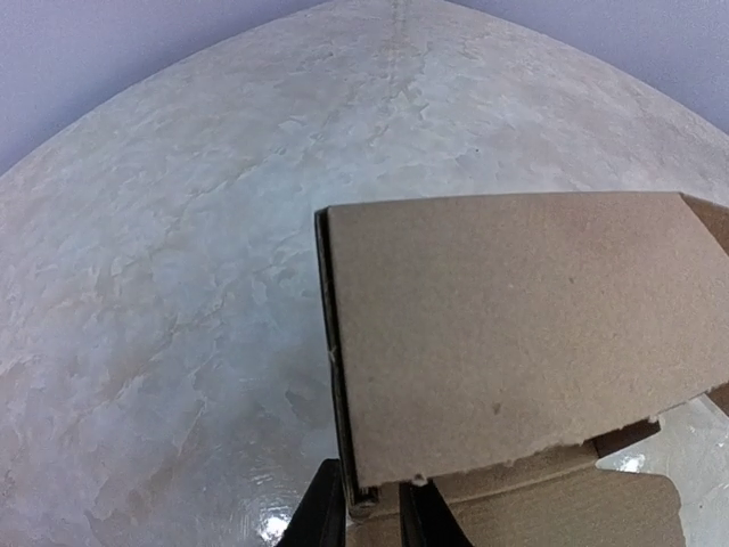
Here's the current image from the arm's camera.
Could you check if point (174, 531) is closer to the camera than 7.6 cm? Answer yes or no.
no

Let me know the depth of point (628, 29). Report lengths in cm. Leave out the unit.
38.9

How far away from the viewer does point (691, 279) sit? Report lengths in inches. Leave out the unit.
3.0

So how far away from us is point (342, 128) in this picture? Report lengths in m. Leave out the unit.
0.277

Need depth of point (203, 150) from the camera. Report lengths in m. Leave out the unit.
0.260

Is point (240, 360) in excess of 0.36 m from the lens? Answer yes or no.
no

